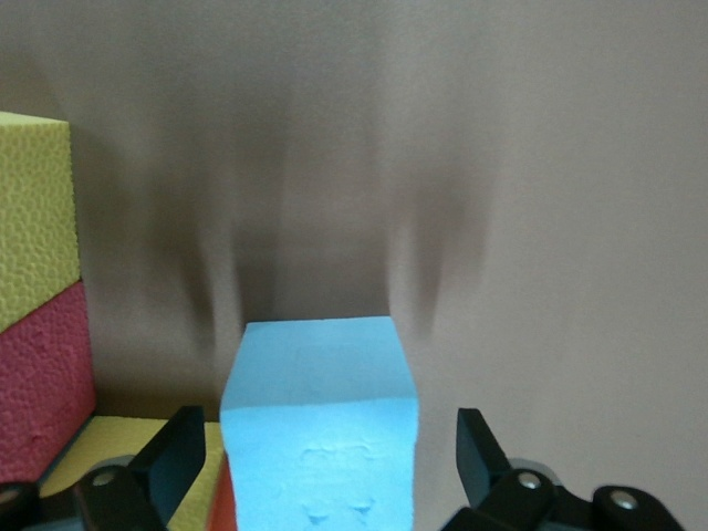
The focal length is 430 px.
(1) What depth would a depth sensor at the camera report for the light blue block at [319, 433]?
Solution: ~124 mm
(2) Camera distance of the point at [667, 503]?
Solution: ~231 mm
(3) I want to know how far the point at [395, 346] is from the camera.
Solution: ~153 mm
